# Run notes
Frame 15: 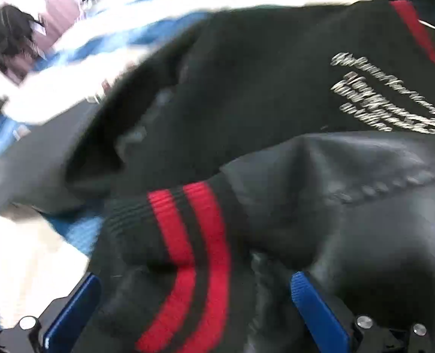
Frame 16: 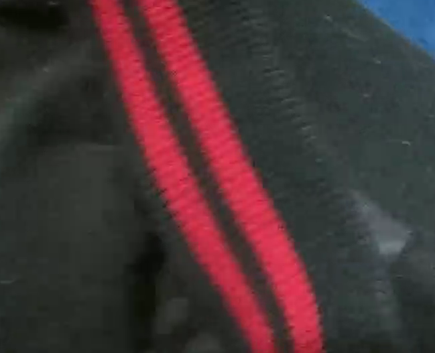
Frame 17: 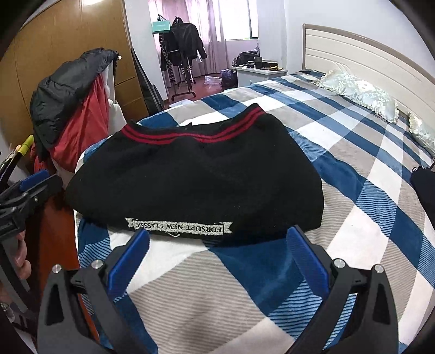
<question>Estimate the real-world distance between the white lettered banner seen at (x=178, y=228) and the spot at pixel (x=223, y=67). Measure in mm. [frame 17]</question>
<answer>approx. 4266 mm</answer>
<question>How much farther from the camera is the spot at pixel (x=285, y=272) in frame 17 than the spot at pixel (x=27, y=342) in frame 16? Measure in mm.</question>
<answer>112 mm</answer>
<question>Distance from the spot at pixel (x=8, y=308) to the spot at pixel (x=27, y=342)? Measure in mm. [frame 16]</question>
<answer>approx. 12 mm</answer>
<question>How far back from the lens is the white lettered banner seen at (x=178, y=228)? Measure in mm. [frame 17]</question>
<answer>approx. 259 mm</answer>
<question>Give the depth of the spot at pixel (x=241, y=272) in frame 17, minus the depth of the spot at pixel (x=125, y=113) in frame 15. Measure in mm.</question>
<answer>53 mm</answer>
